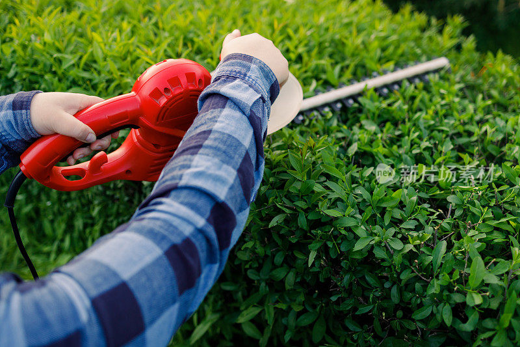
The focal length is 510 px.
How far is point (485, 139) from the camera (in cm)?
107.2
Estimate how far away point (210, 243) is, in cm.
63.8
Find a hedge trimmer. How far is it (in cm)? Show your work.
Location: (164, 126)
Edge pixels: (14, 178), (443, 58)
Apparent span = √((443 - 14)² + (178 - 58)²) = 445 px
Actual span ≈ 76.0 cm
Distance from the camera = focal length · actual span / apparent span = 510 · 76.0 / 445 = 87.1 cm
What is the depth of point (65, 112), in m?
0.817
